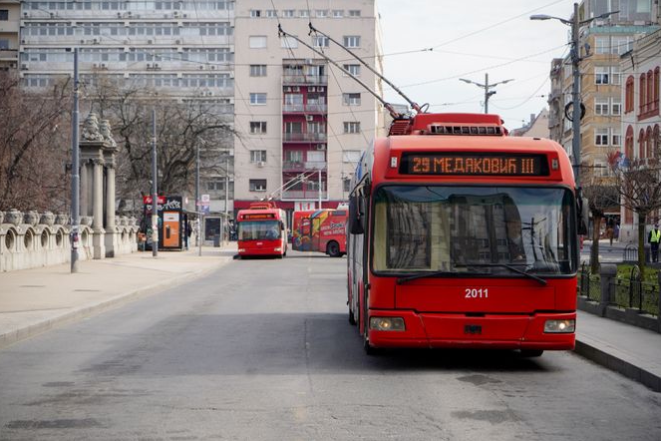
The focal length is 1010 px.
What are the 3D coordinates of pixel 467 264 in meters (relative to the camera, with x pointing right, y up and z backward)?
(1.49, -0.48, -11.05)

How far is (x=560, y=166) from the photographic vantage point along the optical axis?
11395 millimetres

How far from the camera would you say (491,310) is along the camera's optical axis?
11.0m

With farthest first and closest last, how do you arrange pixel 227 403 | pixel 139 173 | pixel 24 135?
pixel 139 173 → pixel 24 135 → pixel 227 403

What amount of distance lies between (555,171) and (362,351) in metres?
3.41

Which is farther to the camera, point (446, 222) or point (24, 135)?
point (24, 135)

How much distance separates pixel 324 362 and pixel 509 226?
2.67 meters

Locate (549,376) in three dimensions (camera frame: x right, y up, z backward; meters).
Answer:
(2.36, -1.68, -10.92)

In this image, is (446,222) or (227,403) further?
(446,222)

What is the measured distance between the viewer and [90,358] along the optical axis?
482 inches

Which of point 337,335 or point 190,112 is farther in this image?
point 190,112

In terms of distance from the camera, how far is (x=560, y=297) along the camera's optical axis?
11058 millimetres

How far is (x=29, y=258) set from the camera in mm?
35078

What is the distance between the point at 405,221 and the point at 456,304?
107 centimetres

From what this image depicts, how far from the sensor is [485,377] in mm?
10705

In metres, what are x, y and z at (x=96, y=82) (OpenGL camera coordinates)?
(-16.53, 9.74, -71.48)

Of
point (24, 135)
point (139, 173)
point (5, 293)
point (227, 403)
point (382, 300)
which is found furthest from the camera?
point (139, 173)

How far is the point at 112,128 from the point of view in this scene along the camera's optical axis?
67.0 m

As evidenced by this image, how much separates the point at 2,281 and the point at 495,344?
61.6 ft

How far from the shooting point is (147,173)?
2677 inches

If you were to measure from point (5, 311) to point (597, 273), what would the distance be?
42.0 ft

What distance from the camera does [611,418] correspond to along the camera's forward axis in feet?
27.6

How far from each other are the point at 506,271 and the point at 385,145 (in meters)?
2.04
